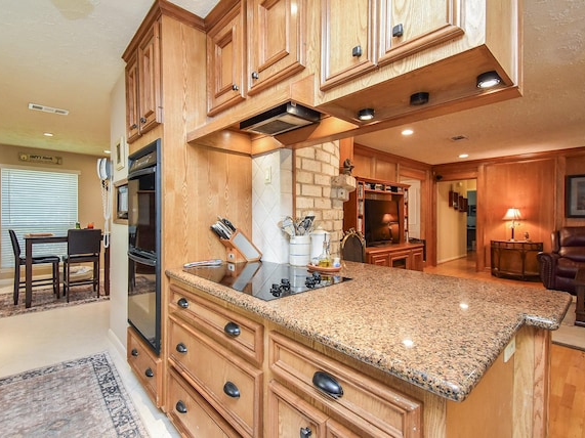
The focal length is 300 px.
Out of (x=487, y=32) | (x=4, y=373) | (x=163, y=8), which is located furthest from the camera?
(x=4, y=373)

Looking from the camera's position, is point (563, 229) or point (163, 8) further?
point (563, 229)

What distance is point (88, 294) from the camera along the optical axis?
14.9 feet

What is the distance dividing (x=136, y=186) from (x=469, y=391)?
208cm

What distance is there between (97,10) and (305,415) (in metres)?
2.31

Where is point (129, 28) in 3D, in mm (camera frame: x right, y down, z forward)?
(-1062, -1243, 1927)

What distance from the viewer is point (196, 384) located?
1.41 m

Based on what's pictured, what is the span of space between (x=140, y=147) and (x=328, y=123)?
1.37 meters

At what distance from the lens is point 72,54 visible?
87.2 inches

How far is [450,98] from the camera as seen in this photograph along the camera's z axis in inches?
43.5

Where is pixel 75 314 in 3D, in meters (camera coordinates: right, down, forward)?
(-2.68, 1.18, 3.62)

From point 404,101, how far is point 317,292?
819 millimetres

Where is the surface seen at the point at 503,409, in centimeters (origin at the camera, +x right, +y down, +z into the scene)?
(67, 61, 99)

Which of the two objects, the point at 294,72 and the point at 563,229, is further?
the point at 563,229

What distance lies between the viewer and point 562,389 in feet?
7.21

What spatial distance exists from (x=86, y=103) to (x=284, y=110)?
3013 millimetres

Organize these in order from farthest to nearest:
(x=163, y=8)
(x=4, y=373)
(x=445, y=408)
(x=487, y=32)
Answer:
(x=4, y=373), (x=163, y=8), (x=487, y=32), (x=445, y=408)

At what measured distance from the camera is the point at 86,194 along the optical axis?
19.3ft

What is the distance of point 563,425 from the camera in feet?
5.99

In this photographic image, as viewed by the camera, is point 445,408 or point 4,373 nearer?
point 445,408

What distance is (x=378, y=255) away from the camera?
421cm

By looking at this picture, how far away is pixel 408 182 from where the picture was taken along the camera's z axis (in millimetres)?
7066

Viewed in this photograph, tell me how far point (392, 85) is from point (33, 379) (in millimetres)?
3021
